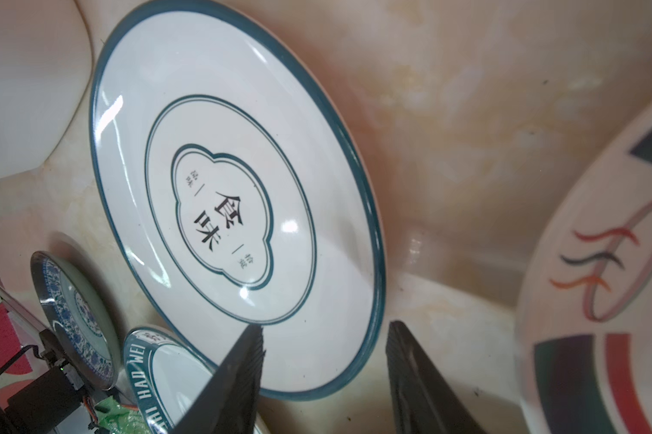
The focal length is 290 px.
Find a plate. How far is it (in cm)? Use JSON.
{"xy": [237, 198], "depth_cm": 14.0}
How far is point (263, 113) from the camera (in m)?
0.115
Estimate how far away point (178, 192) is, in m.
0.162
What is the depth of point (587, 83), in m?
0.072
